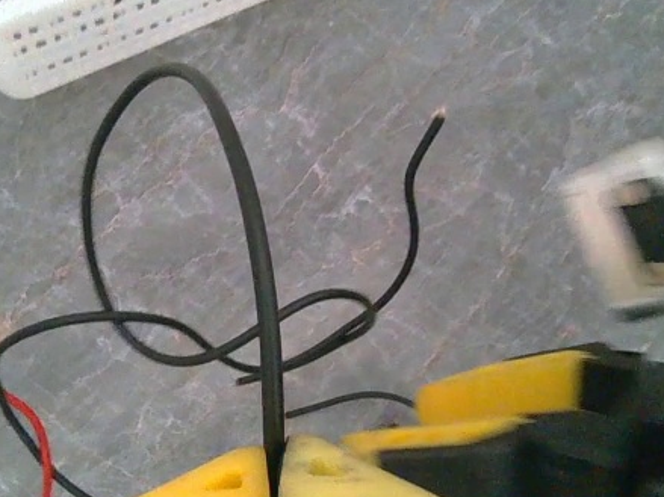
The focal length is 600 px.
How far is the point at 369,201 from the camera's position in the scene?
352mm

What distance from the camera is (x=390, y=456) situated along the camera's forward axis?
0.152m

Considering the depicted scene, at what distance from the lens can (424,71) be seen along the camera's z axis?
393 mm

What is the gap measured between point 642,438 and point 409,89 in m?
0.285

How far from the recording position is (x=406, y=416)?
31.1 cm

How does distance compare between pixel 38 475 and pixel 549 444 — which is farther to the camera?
pixel 38 475

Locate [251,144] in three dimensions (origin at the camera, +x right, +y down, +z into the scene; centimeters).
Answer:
(-4.8, -6.2, 35.2)

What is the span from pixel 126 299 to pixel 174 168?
0.269 feet

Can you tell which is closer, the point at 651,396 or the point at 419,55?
the point at 651,396

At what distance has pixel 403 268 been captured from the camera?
1.115 ft

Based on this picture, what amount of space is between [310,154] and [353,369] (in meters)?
0.129

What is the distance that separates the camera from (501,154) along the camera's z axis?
0.380 metres

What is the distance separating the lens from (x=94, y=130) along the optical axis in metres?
0.337

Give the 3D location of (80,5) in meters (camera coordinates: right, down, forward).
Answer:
(-0.110, -0.107, 0.252)

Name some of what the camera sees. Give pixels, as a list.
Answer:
- red cable (47,466)

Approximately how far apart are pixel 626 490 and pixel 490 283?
22.0cm

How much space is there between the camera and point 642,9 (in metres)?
0.445

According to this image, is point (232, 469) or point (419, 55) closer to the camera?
point (232, 469)
